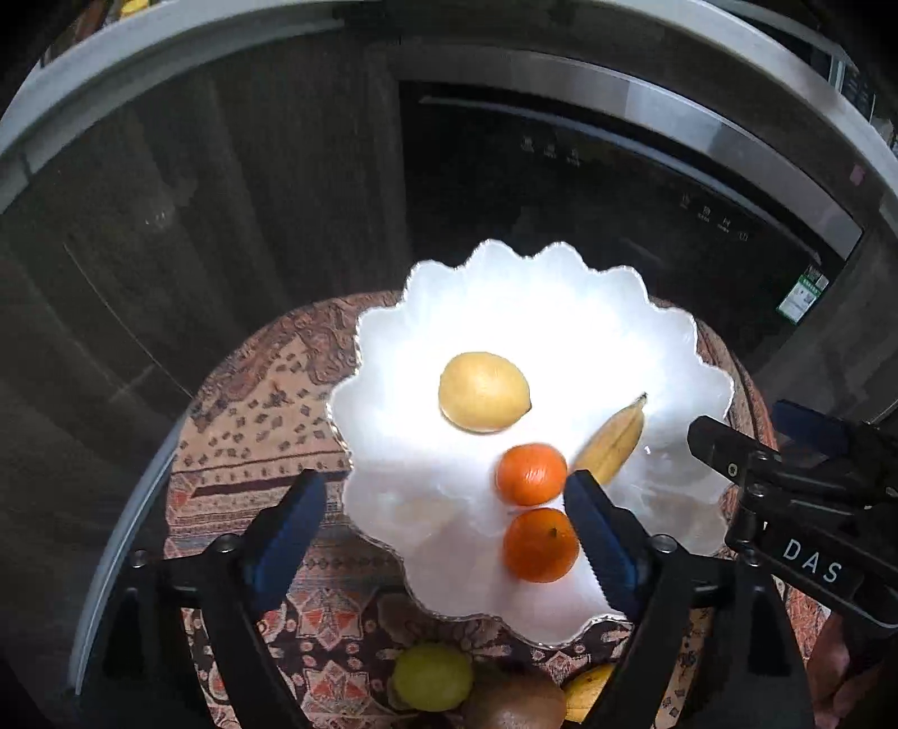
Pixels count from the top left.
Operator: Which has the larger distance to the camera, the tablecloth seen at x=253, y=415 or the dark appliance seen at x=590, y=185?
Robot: dark appliance
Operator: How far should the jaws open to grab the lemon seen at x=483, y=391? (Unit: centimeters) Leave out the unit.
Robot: 6.2
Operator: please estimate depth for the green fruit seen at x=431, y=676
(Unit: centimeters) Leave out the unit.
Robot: 13.6
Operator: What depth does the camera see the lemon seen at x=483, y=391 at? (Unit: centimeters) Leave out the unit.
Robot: 21.2
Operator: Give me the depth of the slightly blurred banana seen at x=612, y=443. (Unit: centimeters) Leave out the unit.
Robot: 21.5
